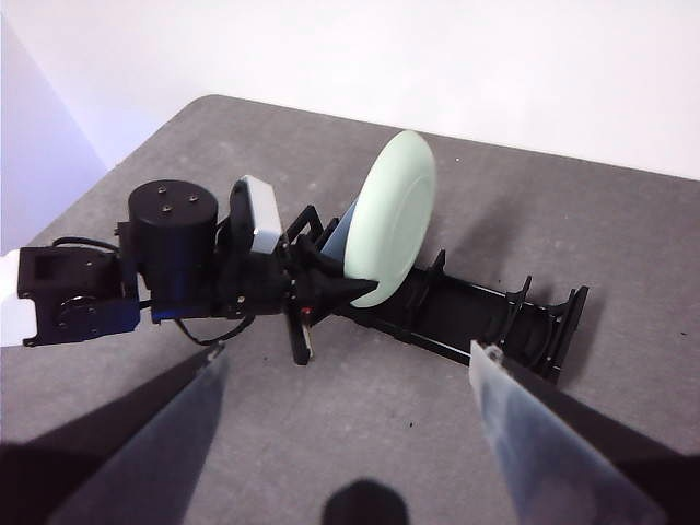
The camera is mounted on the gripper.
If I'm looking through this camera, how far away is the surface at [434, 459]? About 55.0 cm
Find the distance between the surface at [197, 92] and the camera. About 114.7 cm
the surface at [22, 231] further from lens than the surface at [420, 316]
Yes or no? Yes
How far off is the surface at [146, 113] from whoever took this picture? About 128.5 cm
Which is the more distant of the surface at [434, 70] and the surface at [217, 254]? The surface at [434, 70]
